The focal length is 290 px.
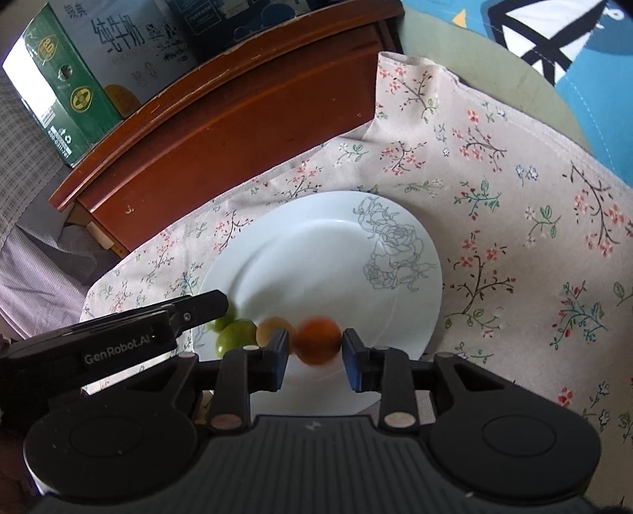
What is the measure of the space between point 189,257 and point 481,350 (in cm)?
31.2

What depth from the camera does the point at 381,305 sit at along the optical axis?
0.651 ft

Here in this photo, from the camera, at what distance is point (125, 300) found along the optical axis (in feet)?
1.14

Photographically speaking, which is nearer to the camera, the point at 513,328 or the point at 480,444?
the point at 480,444

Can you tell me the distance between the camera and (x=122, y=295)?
14.15 inches

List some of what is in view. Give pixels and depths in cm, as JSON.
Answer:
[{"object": "white plate", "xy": [412, 316], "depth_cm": 17.6}]

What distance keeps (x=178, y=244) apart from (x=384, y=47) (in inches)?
13.52

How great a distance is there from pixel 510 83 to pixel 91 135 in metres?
0.40

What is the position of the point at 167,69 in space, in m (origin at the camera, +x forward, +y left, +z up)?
(0.338, 0.222, 0.302)

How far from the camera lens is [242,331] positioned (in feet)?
0.66

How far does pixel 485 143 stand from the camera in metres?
0.18

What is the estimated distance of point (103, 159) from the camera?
0.26 m

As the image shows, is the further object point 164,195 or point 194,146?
point 164,195

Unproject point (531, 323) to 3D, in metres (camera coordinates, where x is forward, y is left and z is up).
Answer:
(0.146, -0.138, -0.036)

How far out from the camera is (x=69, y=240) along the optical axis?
1.478ft

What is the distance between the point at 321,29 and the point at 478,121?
0.566 ft

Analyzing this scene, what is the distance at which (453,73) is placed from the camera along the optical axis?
0.20 m
